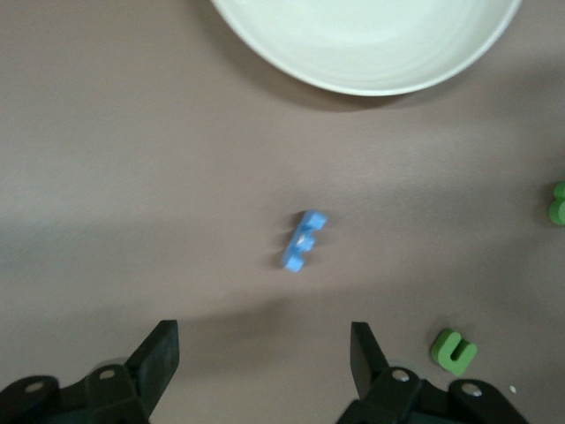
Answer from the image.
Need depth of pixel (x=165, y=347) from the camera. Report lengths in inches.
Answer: 5.4 in
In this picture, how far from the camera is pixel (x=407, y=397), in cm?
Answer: 9.8 cm
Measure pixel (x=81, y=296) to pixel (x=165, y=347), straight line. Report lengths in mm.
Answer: 96 mm
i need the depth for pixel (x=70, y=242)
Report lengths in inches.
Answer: 7.9 in
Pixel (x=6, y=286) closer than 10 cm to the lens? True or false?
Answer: false
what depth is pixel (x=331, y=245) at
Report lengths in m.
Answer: 0.217 m
